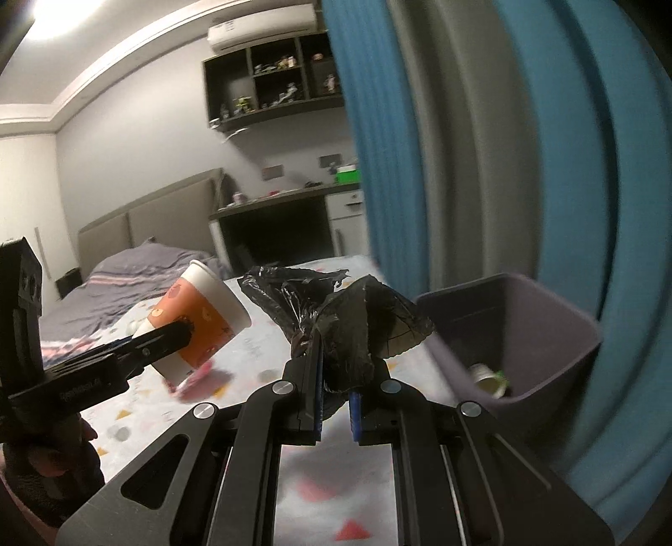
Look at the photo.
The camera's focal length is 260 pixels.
Which one is closer up, the spot at pixel (429, 206) or the spot at pixel (136, 267)?

spot at pixel (429, 206)

Which one is closer up, the spot at pixel (476, 301) or the spot at pixel (422, 404)?

spot at pixel (422, 404)

Which one is closer up, the spot at pixel (195, 237) or the spot at pixel (247, 453)?

spot at pixel (247, 453)

What's the z-distance of the spot at pixel (369, 490) from the camera, in centimeters? A rough figure will do. Number only.

17

What's the 3D distance the spot at pixel (476, 301) to the spot at pixel (136, 267), in centimeters? A rough figure will do. Number only.

194

Work out how far the spot at pixel (369, 490) is from the spot at pixel (422, 404). (in centimeters) A rough figure will do. Number only.

18

